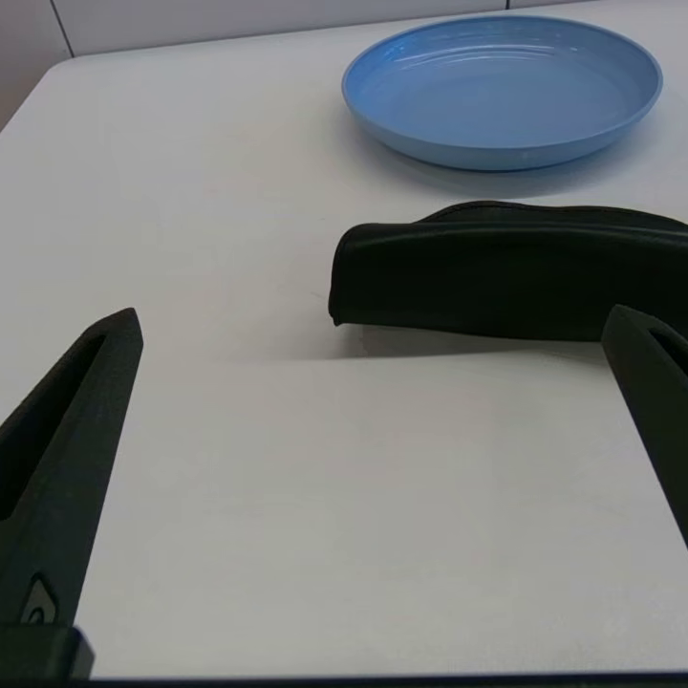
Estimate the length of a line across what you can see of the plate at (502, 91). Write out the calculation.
Real span ≈ 19.6 cm
Edge pixels: (344, 98), (661, 89)
Span in the image = √((661 − 344)² + (98 − 89)²) = 317 px
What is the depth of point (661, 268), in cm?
23.4
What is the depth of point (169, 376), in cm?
28.0
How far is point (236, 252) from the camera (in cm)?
33.9
